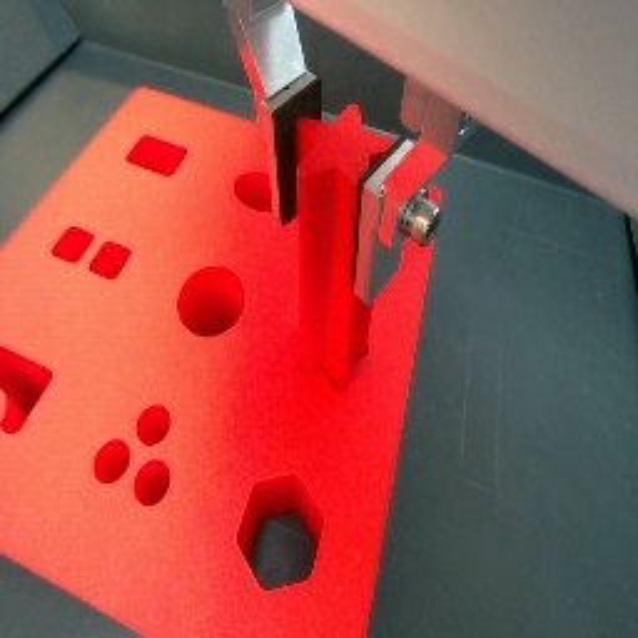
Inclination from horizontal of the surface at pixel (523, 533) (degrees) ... 0 deg
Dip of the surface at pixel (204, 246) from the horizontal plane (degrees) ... 0 deg
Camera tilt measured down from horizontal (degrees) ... 55 deg
